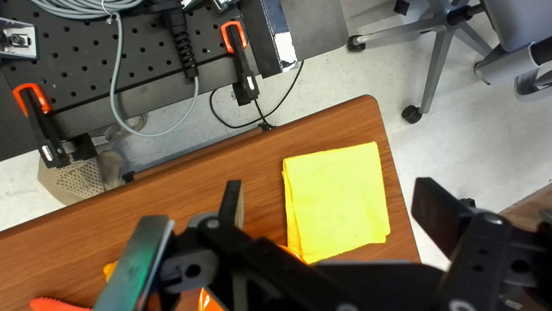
> how far away is the spot at pixel (52, 269) from the camera in this shot
(Unit: cm) Roughly is fine. Spell it out.
Forty-one centimetres
> The spot at pixel (95, 124) and the spot at pixel (474, 153): which one is nearer to the camera?
The spot at pixel (95, 124)
> Find the distance between the spot at pixel (264, 257) and the camera. (Unit: cm) Roughly is fine. Spell it out.
Nine centimetres
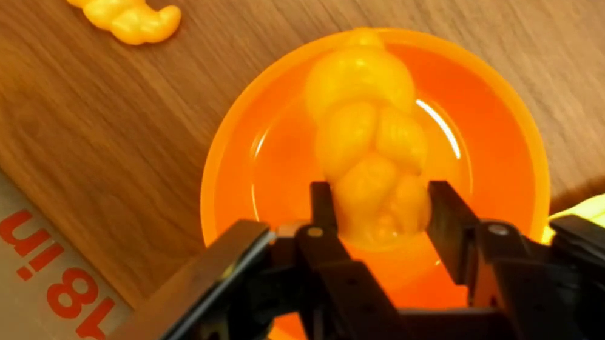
> how far away is the spot at pixel (210, 82) from the camera in this shot
(Unit: cm) Roughly is fine. Spell it out.
Twenty-four centimetres
> The spot at pixel (474, 228) and the spot at pixel (546, 53): which one is nearer to the camera?
The spot at pixel (474, 228)
> Find the distance between the spot at pixel (152, 232) and the camera. (Unit: cm) Roughly is fine. Spell it out.
Twenty-five centimetres
